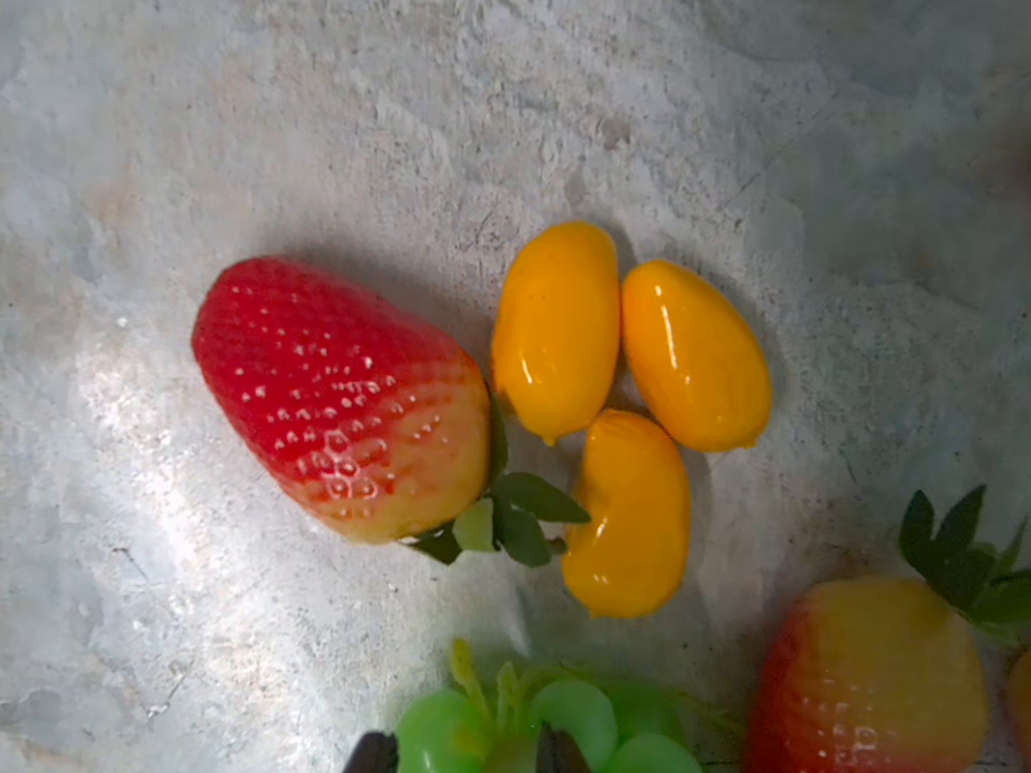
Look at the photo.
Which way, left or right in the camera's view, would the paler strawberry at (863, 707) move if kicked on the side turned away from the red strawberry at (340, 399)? Left
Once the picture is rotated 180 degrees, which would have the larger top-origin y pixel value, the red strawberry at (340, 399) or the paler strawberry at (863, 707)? The red strawberry
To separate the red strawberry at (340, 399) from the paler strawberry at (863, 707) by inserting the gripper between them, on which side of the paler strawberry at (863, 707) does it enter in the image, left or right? Left
